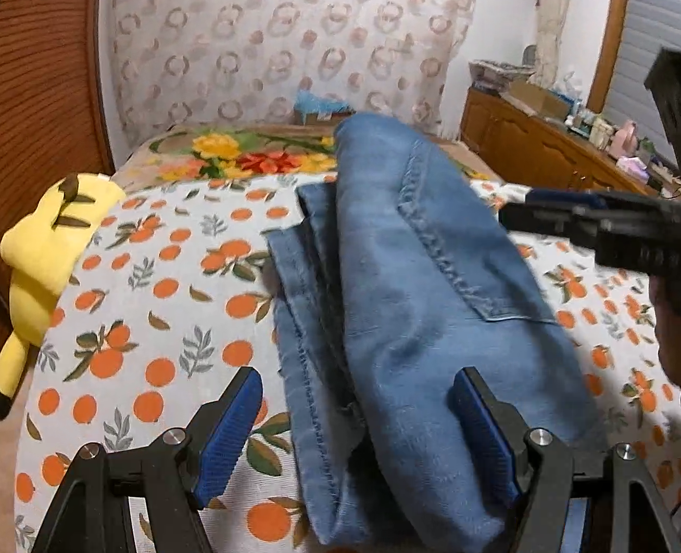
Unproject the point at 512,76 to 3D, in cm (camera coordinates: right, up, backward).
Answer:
(103.0, 125.7, -149.4)

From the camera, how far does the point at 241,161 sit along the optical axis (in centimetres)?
102.0

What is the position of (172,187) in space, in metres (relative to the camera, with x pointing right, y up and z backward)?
(-0.195, 0.104, -0.328)

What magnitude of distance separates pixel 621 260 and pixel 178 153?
47.93 inches

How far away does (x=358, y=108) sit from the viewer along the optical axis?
6.135 feet

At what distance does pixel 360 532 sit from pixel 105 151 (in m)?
1.31

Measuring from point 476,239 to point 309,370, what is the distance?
11.8cm

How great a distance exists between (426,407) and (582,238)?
0.10 m

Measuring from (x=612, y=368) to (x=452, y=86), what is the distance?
2214mm

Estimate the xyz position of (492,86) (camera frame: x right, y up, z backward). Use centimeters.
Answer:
(96.2, 125.5, -166.1)

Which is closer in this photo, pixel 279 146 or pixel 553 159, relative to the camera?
pixel 279 146

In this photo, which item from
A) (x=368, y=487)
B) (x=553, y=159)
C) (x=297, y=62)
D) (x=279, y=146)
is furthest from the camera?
(x=297, y=62)

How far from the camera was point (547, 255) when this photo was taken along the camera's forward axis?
294 mm

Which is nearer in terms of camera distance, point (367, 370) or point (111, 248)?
point (367, 370)

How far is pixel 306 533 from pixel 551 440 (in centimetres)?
11.9

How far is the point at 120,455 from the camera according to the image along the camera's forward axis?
0.06 m

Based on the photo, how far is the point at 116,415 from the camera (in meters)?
0.14

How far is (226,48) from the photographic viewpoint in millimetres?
1439

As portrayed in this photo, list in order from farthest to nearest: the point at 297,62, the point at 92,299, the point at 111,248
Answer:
the point at 297,62 > the point at 111,248 > the point at 92,299

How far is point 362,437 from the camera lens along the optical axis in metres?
0.14

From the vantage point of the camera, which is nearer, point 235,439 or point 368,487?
point 235,439

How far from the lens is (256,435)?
0.495 ft

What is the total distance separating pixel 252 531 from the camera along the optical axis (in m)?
0.11
